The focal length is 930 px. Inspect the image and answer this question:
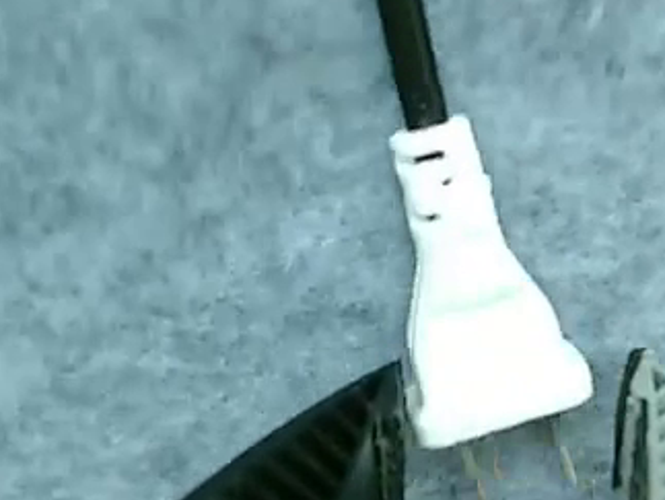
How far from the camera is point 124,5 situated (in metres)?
0.113

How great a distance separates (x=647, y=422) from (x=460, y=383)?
0.076 ft

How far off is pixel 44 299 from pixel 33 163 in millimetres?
19

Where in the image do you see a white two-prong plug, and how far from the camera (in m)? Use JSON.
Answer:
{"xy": [480, 322], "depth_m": 0.114}

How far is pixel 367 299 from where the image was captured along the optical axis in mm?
126

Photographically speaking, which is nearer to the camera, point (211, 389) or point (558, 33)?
point (558, 33)

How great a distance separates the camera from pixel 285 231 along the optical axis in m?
0.123

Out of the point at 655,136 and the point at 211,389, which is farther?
the point at 211,389

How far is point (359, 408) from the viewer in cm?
11.5

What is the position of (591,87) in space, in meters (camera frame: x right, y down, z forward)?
(0.031, -0.020, 0.110)

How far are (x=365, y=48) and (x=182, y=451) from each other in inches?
2.59

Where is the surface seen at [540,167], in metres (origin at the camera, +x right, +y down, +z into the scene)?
(0.026, -0.010, 0.115)

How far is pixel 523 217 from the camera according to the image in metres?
0.118

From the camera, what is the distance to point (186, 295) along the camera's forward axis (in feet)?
0.421

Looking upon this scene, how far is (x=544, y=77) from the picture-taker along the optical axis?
0.360ft

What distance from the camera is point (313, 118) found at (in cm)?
11.6

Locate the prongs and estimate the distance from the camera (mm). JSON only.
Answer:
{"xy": [565, 459], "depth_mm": 133}
